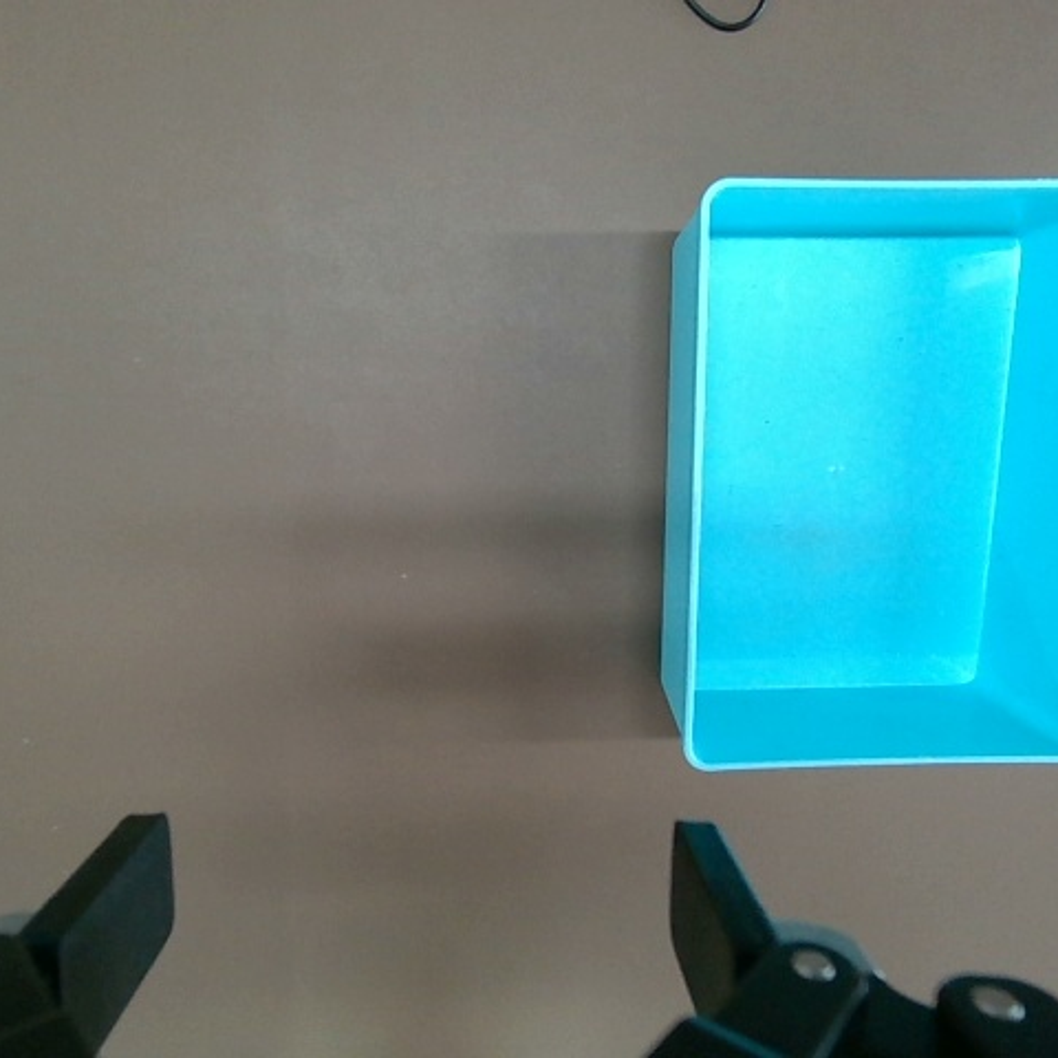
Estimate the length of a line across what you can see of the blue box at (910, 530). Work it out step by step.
Real size: about 32.3 cm
Edges: (904, 760), (920, 181)
Size in the image = sqrt((920 - 904)^2 + (760 - 181)^2) = 579 px
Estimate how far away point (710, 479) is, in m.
0.563
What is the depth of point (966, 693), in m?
0.573
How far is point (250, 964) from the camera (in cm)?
60.9
